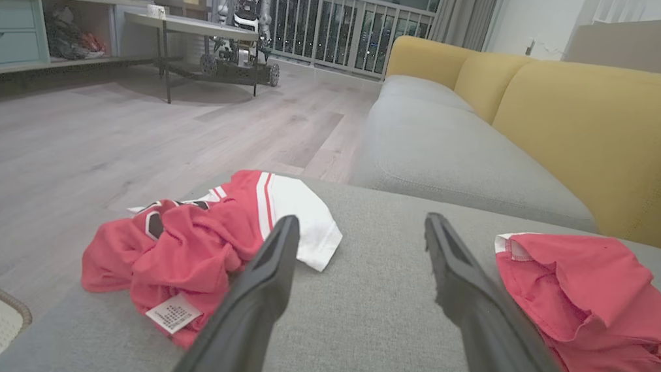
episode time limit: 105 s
So how far away from us is the low table at (x=196, y=29) in this picture (mm)? A rough figure will do. Number only.
1861

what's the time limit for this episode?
105 s

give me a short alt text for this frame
A gripper hovers over a grey cushioned surface with crumpled red fabric on both sides, in a living room.

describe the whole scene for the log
The dark gripper fingers are open above a grey upholstered surface, with crumpled red and white cloth to the left and more red cloth to the right. Behind it is a couch with grey seats and a yellow back on a pale wood-look floor. A table, some wheeled equipment and a railing by the window are in the background.

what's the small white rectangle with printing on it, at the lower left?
It's a label attached to the red cloth.

Is the point at (x=588, y=306) more than 600 mm from where the picture was taken? (Y/N)
N

